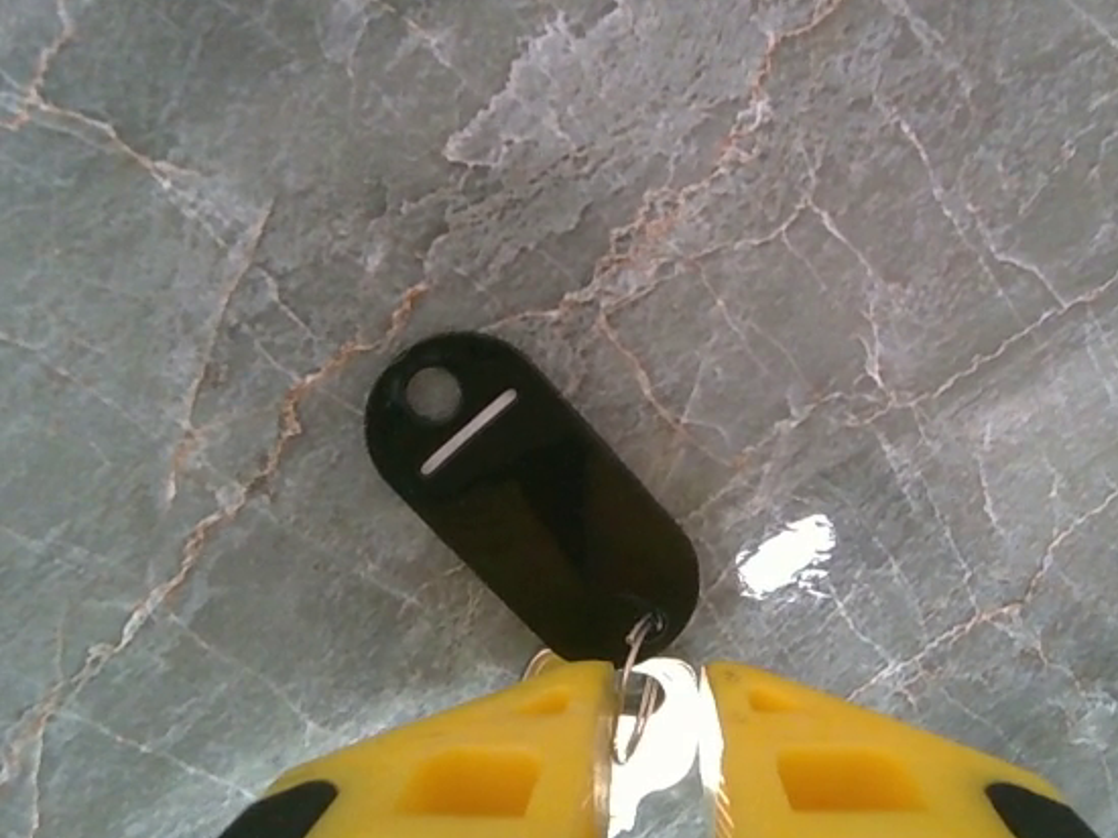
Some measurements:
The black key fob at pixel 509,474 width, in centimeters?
To fit around the black key fob at pixel 509,474, the fingers should spread 2.2 centimeters.
